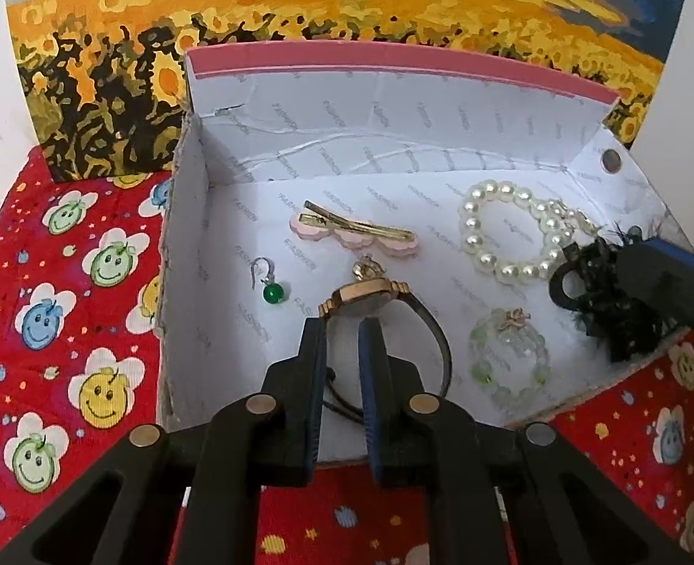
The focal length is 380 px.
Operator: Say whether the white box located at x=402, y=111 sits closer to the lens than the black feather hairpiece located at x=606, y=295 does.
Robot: Nope
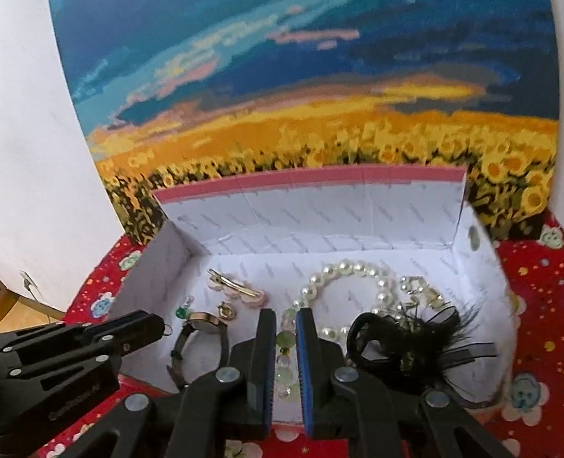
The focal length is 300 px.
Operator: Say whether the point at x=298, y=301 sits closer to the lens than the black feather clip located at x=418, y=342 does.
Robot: Nope
